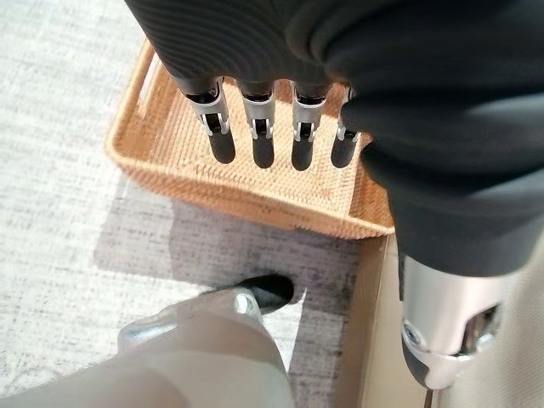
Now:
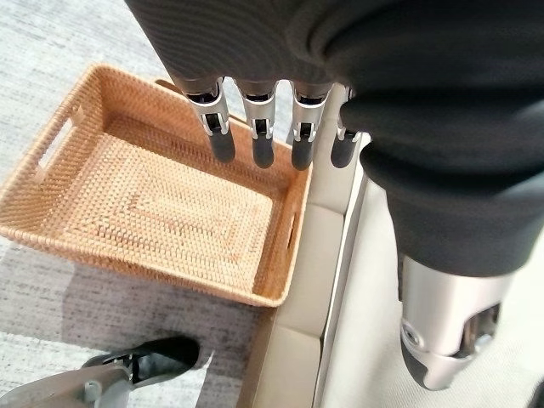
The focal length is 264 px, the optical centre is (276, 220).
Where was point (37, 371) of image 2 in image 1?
[157, 305]
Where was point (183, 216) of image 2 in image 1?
hidden
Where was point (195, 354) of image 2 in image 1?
[290, 290]
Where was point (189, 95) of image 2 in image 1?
on the gripper
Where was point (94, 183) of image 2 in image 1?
[185, 122]
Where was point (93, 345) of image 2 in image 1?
[201, 282]
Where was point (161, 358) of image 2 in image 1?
[262, 292]
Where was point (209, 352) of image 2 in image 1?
[302, 289]
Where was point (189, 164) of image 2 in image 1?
hidden
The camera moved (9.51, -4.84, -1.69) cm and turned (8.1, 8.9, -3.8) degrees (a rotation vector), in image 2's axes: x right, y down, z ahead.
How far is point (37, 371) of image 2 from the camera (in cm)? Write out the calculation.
In image 1: (157, 305)
Lens distortion: small
Corrected for the turn = (157, 305) rotated by (-8.1, -8.9, 3.8) degrees = (86, 348)
Parallax in x = 86 - 37 = 49 px
Pixels from centre = 86 - 276 = -190 px
Depth = (focal length * move right - pixels from centre * move ahead) / parallax = (264 * 9.51 - (-190) * (-1.69)) / 49 = (2510.64 - 321.1) / 49 = 2189.54 / 49 = 44.7 cm
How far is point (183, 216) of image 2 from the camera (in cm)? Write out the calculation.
In image 1: hidden, so can't triangulate
Depth by eye ~ 49.1 cm
